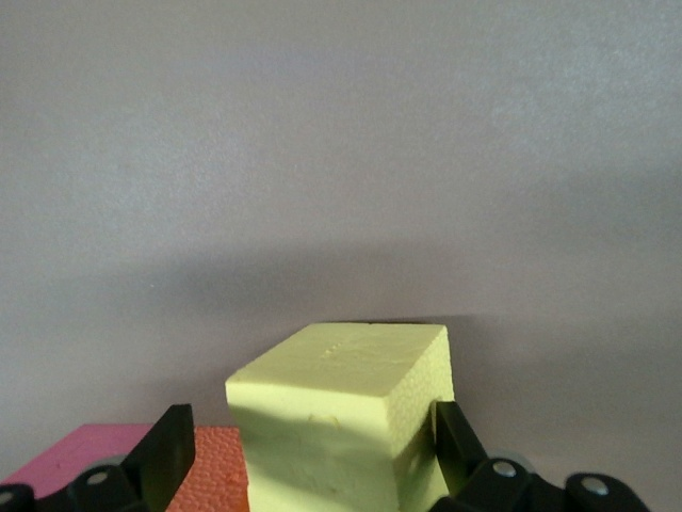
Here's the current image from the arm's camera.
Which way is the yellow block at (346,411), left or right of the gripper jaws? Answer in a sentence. The yellow block at (346,411) is positioned to the gripper's right.
